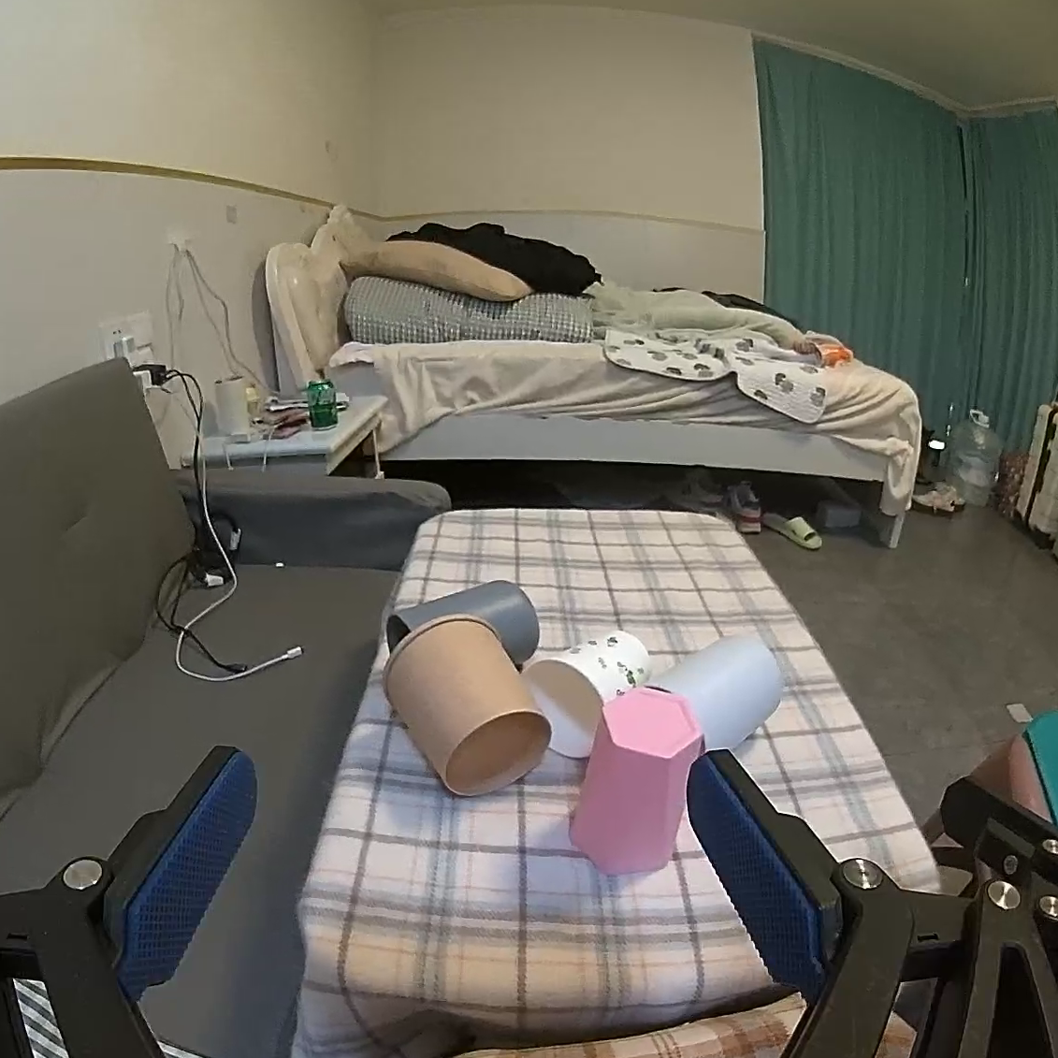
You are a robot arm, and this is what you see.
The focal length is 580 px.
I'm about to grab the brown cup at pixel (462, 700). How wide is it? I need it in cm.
7.6 centimetres

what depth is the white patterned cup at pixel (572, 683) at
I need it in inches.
14.2 inches

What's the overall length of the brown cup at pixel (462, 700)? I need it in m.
0.117 metres

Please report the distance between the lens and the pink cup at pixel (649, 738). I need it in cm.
26.4 centimetres

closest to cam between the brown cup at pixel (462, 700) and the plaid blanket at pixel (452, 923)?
The plaid blanket

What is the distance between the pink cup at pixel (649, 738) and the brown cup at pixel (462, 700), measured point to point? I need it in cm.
11.3 centimetres

